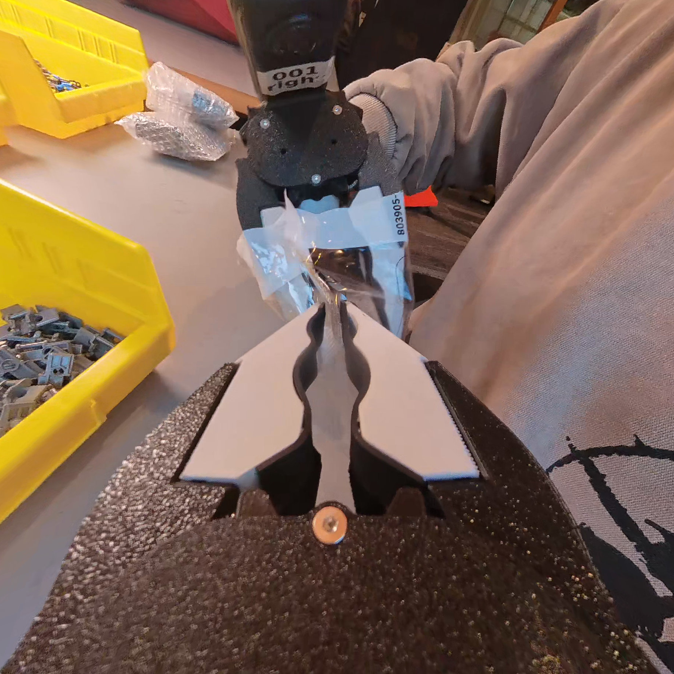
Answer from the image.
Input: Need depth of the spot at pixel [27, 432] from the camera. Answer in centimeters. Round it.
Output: About 14 cm from the camera.
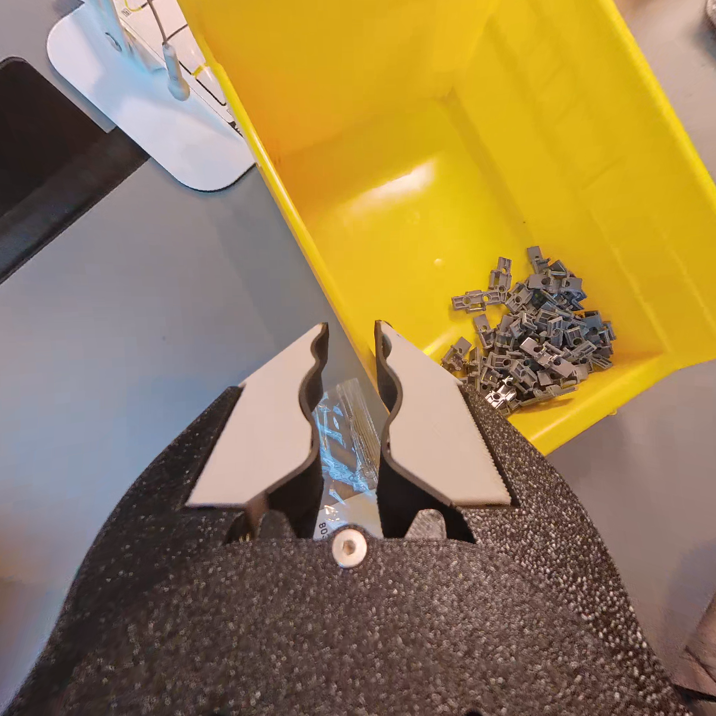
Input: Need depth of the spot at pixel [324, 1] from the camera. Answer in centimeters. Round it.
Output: About 16 cm from the camera.
